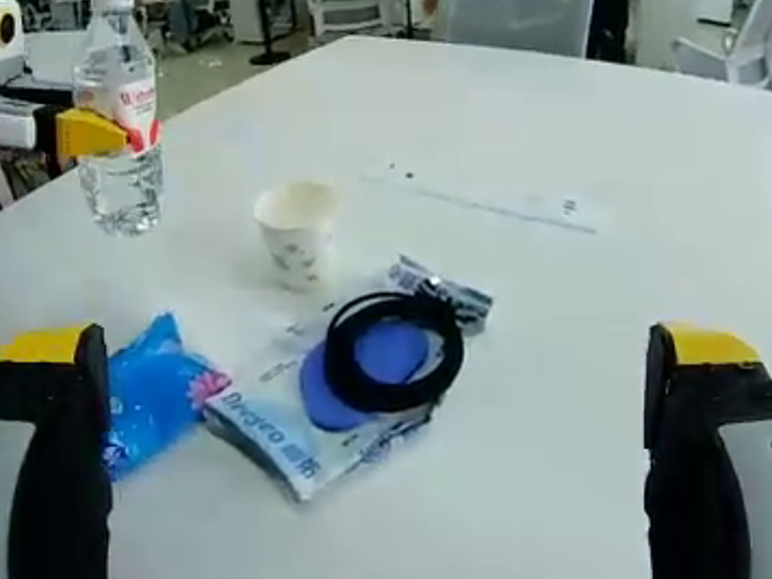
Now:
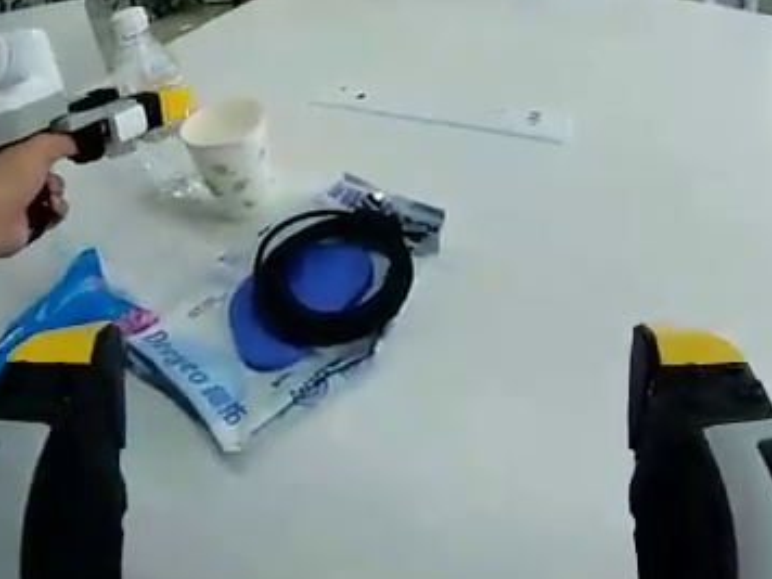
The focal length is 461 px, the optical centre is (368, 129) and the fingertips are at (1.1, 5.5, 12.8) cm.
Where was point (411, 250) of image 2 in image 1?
[462, 331]
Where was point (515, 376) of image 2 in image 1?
[548, 442]
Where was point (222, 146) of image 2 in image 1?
[295, 230]
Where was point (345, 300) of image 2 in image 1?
[405, 372]
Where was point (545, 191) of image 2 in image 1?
[579, 280]
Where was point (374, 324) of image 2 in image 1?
[430, 394]
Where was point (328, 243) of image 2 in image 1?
[389, 321]
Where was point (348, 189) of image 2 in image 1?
[405, 272]
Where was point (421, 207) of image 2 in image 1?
[472, 293]
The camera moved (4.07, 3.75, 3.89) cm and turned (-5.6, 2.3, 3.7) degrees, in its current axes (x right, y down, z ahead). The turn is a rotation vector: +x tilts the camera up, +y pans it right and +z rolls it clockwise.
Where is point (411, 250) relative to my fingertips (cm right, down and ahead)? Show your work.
In image 1: (462, 331)
Lens distortion: too large to triangulate
Estimated depth ≈ 32.0 cm
Right of the camera ≈ 3.1 cm
Down from the camera ≈ 8.7 cm
Offset = (right, down, depth) − fingertips = (3.1, 8.7, 32.0) − (1.1, 5.5, 12.8) = (2.0, 3.2, 19.2) cm
Between the fingers? no
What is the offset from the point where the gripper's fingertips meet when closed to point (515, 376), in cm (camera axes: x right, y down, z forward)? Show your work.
In image 1: (548, 442)
Lens distortion: too large to triangulate
Estimated depth ≈ 22.8 cm
Right of the camera ≈ 8.4 cm
Down from the camera ≈ 14.2 cm
Offset = (right, down, depth) − fingertips = (8.4, 14.2, 22.8) − (1.1, 5.5, 12.8) = (7.3, 8.7, 10.0) cm
Between the fingers? no
